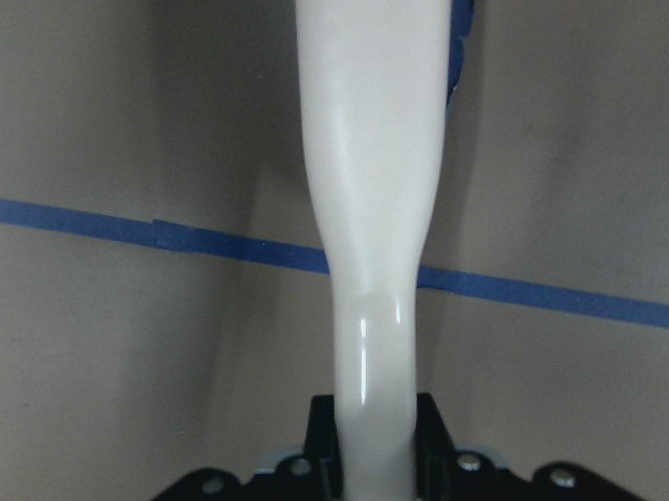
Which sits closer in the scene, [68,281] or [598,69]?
[598,69]

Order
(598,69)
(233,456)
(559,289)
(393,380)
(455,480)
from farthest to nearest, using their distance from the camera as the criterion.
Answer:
(233,456)
(559,289)
(598,69)
(393,380)
(455,480)

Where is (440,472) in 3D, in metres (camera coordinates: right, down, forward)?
(0.025, 0.056, 0.119)

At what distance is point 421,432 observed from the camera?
5.29 inches

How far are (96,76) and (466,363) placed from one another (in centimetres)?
18.2

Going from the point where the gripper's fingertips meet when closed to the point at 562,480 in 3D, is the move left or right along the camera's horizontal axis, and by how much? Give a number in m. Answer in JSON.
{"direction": "right", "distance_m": 0.037}

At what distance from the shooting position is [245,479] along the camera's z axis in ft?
0.710

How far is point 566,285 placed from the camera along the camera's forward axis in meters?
0.193

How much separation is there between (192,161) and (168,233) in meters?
0.030

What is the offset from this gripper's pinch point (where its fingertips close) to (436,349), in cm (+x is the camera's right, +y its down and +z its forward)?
(2.9, -1.8, 4.1)

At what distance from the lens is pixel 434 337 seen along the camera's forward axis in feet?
0.655

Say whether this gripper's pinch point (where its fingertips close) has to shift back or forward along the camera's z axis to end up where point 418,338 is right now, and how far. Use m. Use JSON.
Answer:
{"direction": "forward", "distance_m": 0.040}

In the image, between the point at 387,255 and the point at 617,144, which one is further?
the point at 617,144

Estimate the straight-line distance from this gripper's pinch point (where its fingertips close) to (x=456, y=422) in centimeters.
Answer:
6.4

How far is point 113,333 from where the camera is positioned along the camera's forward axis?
20.1 cm

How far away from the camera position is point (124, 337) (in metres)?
0.202

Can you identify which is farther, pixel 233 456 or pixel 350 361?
pixel 233 456

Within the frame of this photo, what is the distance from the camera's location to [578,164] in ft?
0.596

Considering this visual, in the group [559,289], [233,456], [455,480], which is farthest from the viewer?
[233,456]

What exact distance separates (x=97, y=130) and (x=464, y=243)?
0.481ft

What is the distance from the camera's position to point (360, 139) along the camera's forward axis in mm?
121

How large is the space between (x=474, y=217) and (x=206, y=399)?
0.443 feet

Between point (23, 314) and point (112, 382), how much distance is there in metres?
0.046

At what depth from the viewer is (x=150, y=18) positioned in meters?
0.172

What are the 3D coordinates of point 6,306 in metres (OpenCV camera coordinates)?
(-0.138, 0.025, 0.199)

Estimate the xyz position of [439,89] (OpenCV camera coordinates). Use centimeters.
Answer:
(2.5, -4.1, 12.4)

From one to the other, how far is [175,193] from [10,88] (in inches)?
2.78
